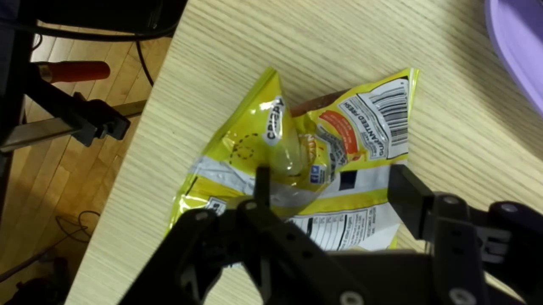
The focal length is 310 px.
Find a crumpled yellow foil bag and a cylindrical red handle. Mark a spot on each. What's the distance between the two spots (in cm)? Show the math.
Crumpled yellow foil bag: at (316, 173), depth ≈ 15.9 cm
Cylindrical red handle: at (81, 71), depth ≈ 33.3 cm
Offset in the image plane ≈ 24.9 cm
Depth offset = 33.3 − 15.9 = 17.4 cm
Total distance = √(offset in the image plane² + depth offset²) = √(24.9² + 17.4²) = 30.4 cm
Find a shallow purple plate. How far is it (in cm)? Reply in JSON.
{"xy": [524, 48], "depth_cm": 17.5}
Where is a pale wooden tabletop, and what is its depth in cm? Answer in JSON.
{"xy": [191, 97], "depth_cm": 22.0}
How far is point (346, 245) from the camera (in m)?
0.167
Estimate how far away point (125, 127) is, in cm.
29.8
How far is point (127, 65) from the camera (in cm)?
101.3
